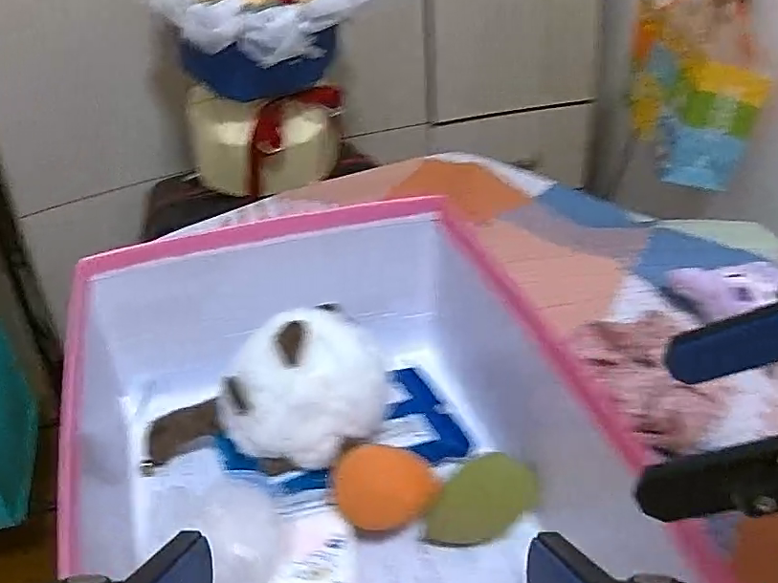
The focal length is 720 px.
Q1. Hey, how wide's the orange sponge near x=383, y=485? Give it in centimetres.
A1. Measured across, the orange sponge near x=383, y=485 comes to 4.5 cm.

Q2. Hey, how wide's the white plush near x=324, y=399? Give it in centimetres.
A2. Measured across, the white plush near x=324, y=399 comes to 8.0 cm.

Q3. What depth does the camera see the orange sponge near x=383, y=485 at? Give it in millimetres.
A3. In camera coordinates, the orange sponge near x=383, y=485 has a depth of 321 mm.

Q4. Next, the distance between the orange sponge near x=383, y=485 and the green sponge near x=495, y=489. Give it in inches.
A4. Straight-line distance, the orange sponge near x=383, y=485 to the green sponge near x=495, y=489: 2.2 in.

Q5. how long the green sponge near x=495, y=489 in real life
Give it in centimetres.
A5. End to end, the green sponge near x=495, y=489 spans about 5.4 cm.

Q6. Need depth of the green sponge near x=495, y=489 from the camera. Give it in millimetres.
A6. The green sponge near x=495, y=489 appears at a camera distance of 332 mm.

